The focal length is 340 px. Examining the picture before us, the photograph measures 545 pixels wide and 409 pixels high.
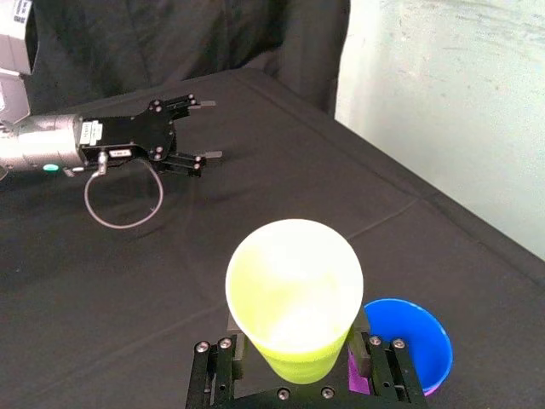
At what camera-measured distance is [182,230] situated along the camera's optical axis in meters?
0.43

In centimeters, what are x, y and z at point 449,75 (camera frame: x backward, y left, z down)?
(-67.5, -35.2, -27.3)

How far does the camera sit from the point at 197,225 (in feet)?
1.43

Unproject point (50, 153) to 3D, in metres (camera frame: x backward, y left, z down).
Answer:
(-0.345, 0.234, -0.058)

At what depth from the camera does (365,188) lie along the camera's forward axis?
477 mm

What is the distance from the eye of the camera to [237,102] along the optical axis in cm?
69.3

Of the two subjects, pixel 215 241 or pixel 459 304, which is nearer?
pixel 459 304

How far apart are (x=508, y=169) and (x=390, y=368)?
64.1 cm

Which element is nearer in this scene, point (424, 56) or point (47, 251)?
point (47, 251)

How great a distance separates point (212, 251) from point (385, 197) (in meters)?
0.24

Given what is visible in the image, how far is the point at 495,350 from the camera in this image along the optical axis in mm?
303

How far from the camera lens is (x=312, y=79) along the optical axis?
832 millimetres

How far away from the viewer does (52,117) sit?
34.8cm

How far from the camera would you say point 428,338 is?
0.25 meters

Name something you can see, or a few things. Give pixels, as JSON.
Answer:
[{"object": "held cup", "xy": [294, 294]}, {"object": "blue cup", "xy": [409, 344]}]

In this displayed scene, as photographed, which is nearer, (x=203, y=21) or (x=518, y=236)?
(x=518, y=236)

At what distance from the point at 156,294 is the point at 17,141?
0.21 m

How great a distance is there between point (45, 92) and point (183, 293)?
602mm
